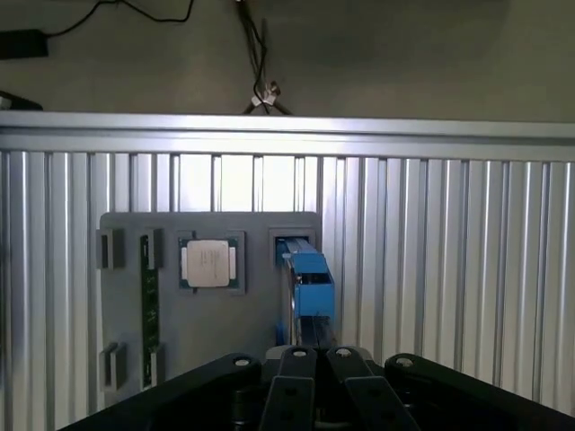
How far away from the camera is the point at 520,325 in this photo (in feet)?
1.12

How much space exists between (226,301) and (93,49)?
115.8 cm

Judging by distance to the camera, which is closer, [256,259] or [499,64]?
[256,259]

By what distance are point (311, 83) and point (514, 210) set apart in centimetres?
91.9

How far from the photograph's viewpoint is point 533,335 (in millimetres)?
343

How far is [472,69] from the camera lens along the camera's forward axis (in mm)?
1147

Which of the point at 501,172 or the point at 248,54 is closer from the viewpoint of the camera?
the point at 501,172

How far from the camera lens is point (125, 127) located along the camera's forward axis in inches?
12.94

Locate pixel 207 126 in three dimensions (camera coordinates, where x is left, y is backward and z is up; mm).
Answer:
(75, -331, 88)

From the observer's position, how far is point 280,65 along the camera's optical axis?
113.8 cm

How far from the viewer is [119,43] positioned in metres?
1.13

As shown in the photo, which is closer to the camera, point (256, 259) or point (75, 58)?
point (256, 259)

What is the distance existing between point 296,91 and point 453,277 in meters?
0.94

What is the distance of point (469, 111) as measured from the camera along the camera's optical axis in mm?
1144

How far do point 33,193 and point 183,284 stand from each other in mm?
169

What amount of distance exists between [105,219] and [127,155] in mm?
63

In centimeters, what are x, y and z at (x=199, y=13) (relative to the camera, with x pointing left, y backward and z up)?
(28.5, -113.3, 66.6)

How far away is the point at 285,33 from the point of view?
1.14 m

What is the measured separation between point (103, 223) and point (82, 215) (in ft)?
0.09

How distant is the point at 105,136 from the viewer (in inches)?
12.97

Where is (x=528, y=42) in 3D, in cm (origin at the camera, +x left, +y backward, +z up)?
(-79.6, -115.1, 58.3)
